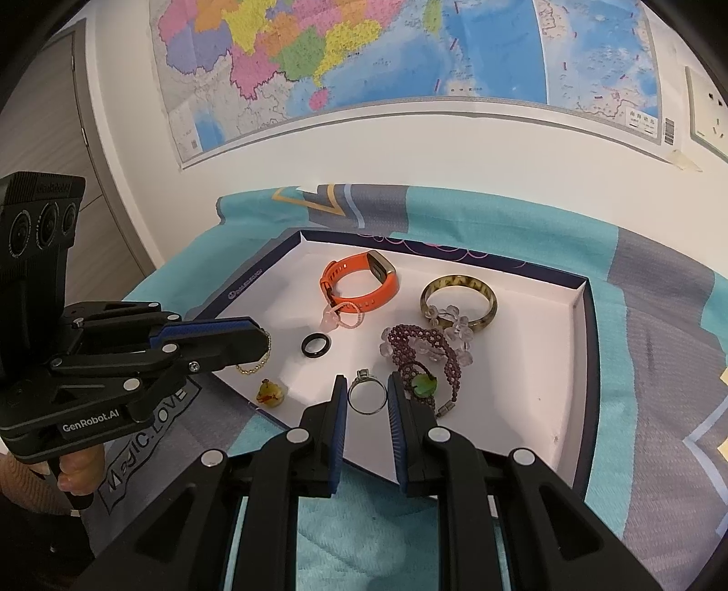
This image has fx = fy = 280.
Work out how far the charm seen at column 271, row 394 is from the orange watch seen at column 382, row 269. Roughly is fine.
13 centimetres
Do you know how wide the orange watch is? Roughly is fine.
6 centimetres
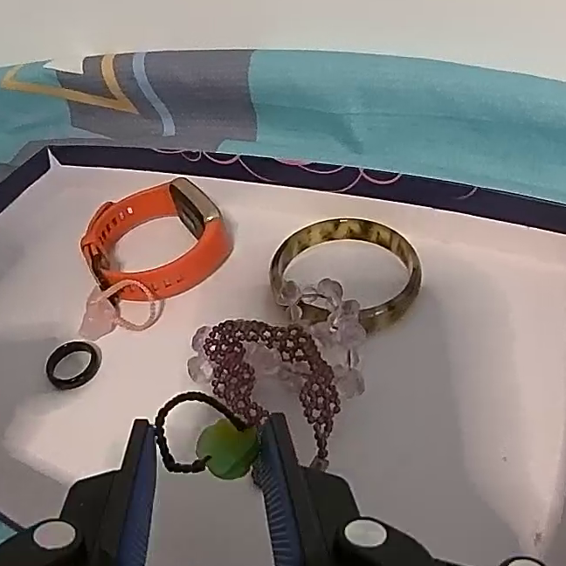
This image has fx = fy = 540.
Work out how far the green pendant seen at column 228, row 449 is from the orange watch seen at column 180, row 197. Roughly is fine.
15 centimetres
